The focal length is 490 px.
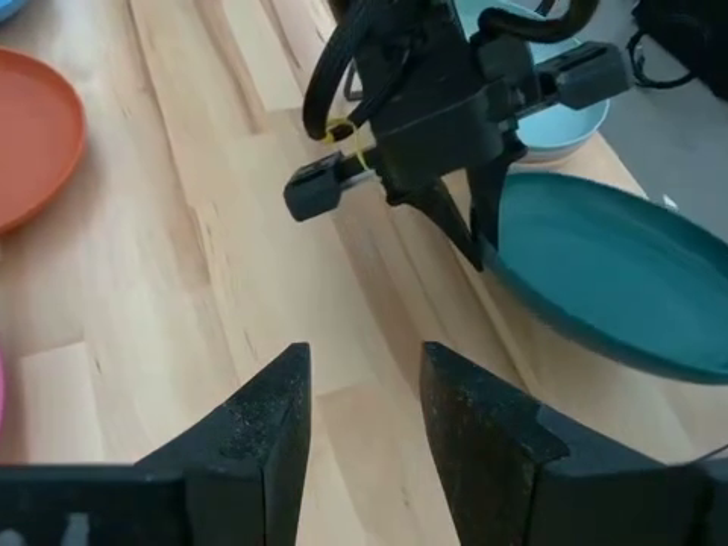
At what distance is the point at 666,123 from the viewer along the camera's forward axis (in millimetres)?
2100

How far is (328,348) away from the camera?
1.204ft

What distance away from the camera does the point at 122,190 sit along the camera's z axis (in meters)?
0.387

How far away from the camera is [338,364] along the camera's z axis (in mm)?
364

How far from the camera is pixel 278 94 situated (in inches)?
18.82

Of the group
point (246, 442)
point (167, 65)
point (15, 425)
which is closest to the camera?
point (246, 442)

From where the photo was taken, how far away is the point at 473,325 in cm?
40.6

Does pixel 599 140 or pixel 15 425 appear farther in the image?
pixel 599 140

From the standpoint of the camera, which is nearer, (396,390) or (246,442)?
(246,442)

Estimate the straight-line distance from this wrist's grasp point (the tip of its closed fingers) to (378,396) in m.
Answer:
0.261

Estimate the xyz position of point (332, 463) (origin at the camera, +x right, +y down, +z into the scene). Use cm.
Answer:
(-2.2, 13.0, 33.2)

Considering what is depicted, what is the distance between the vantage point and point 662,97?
2.182 meters

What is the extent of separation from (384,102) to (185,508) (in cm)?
22.9

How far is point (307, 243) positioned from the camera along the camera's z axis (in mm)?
403

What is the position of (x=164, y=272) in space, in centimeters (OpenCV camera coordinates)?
(-15.2, -0.1, 36.2)

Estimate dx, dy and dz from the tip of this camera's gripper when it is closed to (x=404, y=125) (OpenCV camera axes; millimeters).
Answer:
(17, -88, 123)

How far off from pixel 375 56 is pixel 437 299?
8.51 inches

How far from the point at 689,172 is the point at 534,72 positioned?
2099 millimetres

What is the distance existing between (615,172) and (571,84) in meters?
0.250

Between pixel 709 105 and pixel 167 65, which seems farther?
pixel 709 105

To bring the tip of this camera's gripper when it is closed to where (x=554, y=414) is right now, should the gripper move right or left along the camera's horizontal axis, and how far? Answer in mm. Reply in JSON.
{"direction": "right", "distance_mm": 26}

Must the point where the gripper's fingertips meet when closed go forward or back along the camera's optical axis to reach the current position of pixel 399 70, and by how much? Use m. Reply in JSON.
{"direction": "forward", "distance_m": 0.129}

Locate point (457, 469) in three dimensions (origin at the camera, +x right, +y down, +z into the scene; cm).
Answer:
(1.6, 3.4, 8.6)

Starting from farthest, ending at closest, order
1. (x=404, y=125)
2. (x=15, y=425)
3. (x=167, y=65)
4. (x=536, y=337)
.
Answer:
(x=167, y=65) → (x=536, y=337) → (x=15, y=425) → (x=404, y=125)

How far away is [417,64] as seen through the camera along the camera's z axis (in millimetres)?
237

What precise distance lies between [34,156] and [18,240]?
3.00 inches

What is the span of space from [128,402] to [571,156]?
416 mm
